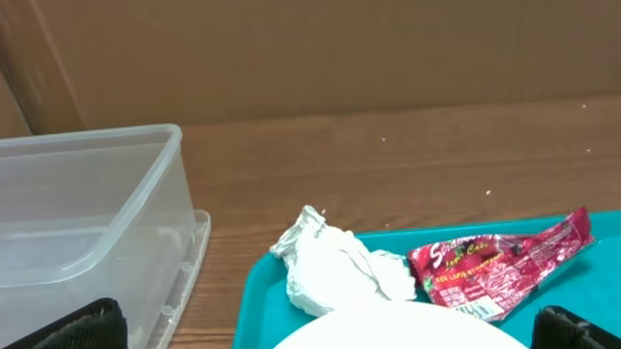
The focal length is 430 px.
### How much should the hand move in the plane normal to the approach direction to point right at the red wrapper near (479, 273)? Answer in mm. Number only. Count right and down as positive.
106, 126

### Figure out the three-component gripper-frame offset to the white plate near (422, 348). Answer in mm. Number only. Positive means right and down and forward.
55, 135, 112

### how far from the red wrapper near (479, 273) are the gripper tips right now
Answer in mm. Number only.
236

